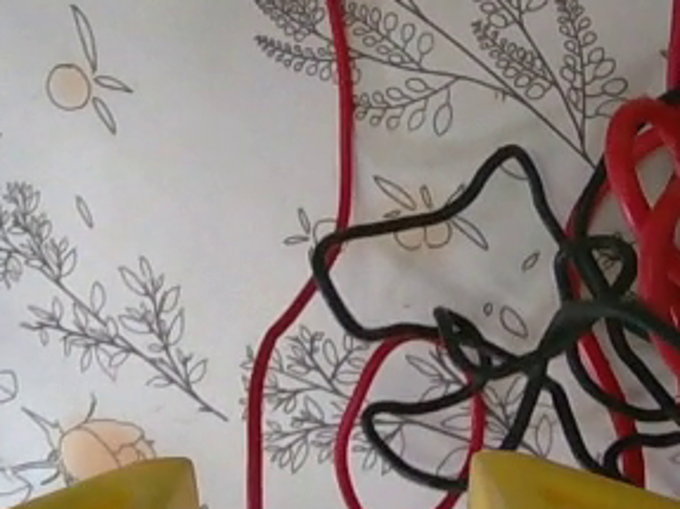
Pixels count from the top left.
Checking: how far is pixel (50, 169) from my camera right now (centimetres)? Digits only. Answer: 15.9
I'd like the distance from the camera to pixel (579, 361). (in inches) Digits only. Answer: 5.4
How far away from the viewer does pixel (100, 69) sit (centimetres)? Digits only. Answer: 15.3
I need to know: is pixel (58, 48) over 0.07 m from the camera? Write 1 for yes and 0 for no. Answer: 1
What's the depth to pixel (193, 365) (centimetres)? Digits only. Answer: 15.7
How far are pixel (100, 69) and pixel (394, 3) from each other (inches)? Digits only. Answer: 2.0
